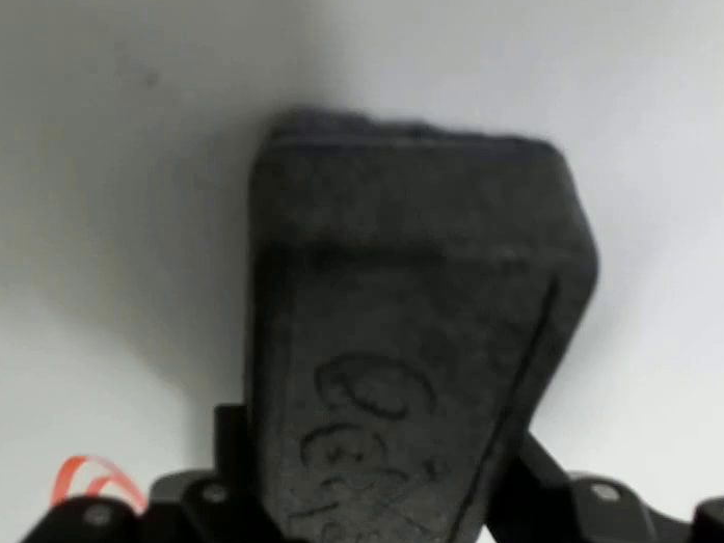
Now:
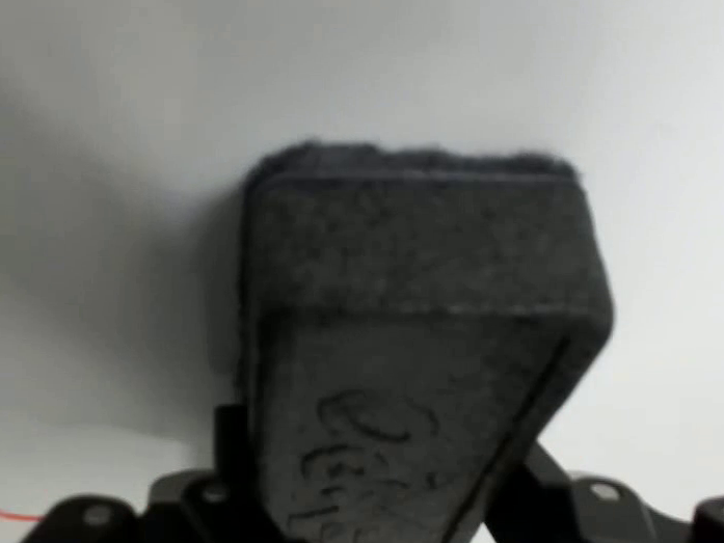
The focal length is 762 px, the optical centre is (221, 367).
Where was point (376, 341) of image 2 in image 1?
moved
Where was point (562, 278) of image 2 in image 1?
moved
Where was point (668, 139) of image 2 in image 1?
out of view
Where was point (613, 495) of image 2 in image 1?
on the gripper
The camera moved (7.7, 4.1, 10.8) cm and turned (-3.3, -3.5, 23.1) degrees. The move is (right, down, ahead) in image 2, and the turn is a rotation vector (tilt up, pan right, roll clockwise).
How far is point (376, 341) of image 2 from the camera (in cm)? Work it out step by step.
In image 1: it moved, so can't triangulate
Depth by eye ≈ 10.3 cm
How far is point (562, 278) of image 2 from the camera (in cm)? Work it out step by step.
In image 1: it moved, so can't triangulate
Depth by eye ≈ 10.2 cm
